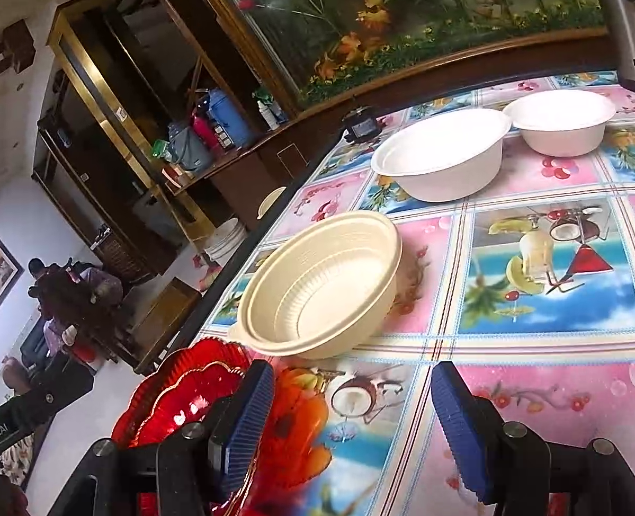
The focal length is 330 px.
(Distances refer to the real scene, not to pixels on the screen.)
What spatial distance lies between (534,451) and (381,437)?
12.6 cm

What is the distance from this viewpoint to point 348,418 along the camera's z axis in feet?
0.615

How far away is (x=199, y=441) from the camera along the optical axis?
0.069 metres

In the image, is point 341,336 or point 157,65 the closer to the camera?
point 341,336

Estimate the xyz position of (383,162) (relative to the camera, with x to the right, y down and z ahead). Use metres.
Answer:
(0.070, -0.103, 0.336)

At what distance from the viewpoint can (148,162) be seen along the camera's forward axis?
2.003 metres

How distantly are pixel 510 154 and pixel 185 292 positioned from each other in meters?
1.248

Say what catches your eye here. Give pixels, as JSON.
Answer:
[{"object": "steel thermos", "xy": [633, 6]}]

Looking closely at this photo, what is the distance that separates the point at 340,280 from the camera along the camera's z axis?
0.980ft

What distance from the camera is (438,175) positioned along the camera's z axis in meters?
0.254

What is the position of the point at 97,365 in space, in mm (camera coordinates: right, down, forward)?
(-2398, 1082, 2771)

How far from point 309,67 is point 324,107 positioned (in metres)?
0.228

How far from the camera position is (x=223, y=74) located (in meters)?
1.424

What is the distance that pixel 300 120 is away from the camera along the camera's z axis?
142.1 centimetres

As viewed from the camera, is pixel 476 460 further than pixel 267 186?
No

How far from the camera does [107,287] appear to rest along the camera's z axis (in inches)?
118.71

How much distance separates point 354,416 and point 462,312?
98mm

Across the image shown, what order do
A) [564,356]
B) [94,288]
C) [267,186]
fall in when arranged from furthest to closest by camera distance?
1. [94,288]
2. [267,186]
3. [564,356]
